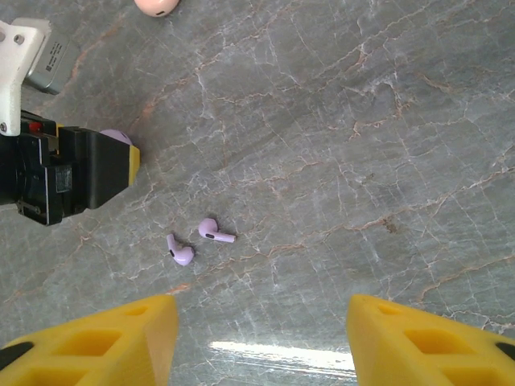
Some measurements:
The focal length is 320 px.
Q: Robot, how far forward along the approach axis is the pink earbud @ x=183, y=255 from your fingertips in cm? A rough figure will do. Spell it out.
A: Fifteen centimetres.
Q: Where does the pink earbud @ x=183, y=255 sit laterally compared with the fingertips in cm? A rough figure will do. Spell it out.
A: Seven centimetres left.
